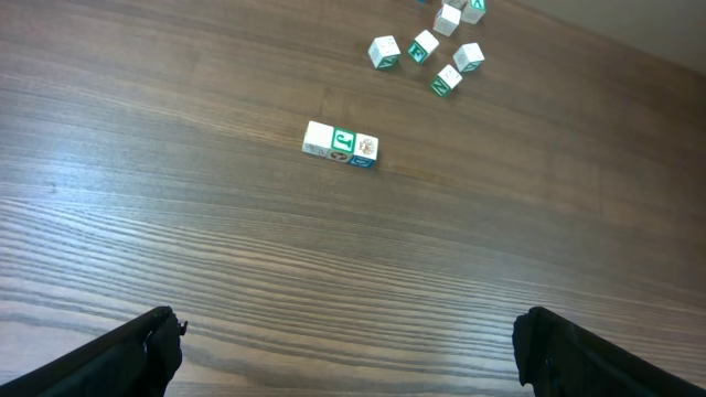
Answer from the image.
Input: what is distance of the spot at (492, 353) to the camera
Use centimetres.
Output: Around 45.2 cm
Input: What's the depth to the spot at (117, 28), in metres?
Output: Around 0.429 m
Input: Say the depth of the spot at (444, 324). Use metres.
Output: Around 0.444 m
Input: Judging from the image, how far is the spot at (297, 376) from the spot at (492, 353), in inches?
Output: Around 9.7 in
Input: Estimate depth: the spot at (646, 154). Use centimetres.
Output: Around 64.3 cm
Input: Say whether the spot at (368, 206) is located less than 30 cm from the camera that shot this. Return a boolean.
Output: False
